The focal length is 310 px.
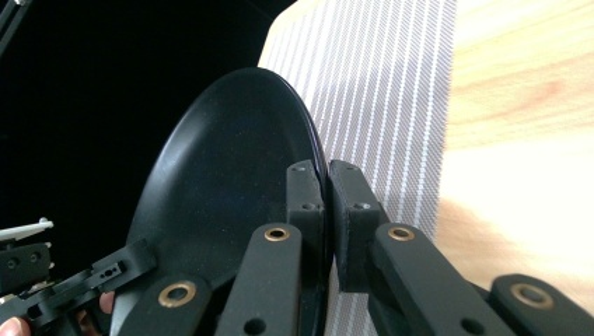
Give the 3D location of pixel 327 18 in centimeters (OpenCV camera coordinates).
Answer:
(3.8, -18.4, 37.5)

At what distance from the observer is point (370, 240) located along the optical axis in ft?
0.245

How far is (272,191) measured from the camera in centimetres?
16.2

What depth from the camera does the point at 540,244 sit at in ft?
0.471

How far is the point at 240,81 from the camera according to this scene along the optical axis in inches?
7.49

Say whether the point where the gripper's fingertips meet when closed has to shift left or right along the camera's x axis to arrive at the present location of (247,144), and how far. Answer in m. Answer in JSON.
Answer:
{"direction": "left", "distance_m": 0.039}

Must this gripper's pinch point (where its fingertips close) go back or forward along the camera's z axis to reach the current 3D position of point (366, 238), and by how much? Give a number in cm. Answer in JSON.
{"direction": "back", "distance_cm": 3.7}

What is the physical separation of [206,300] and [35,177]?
90.8cm

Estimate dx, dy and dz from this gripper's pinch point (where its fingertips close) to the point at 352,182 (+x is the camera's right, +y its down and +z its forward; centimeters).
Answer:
(0.7, -0.2, -2.4)

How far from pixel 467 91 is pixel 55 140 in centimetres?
88.4

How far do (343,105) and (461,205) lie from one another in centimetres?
14.9

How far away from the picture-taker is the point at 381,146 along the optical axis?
0.783ft

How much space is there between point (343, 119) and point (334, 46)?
0.349ft

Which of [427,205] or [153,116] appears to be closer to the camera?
[427,205]

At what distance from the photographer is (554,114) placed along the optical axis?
15.8 centimetres

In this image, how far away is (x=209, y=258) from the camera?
18.7 centimetres

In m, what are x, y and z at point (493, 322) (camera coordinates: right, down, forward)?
(0.030, 0.023, 0.046)

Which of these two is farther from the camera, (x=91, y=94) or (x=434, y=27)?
(x=91, y=94)

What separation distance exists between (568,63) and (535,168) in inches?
2.36

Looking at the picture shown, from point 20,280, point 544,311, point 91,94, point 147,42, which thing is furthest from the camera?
point 147,42

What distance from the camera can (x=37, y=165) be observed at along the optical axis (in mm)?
724

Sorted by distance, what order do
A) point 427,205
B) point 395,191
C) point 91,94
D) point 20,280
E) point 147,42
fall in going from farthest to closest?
1. point 147,42
2. point 91,94
3. point 20,280
4. point 395,191
5. point 427,205

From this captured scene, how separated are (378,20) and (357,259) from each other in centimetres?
28.3

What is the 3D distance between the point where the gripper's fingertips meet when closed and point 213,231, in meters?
0.106

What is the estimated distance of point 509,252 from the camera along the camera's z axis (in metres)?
0.151

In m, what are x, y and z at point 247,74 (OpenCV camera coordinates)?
(-0.030, -0.056, 0.185)

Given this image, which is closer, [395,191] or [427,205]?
[427,205]
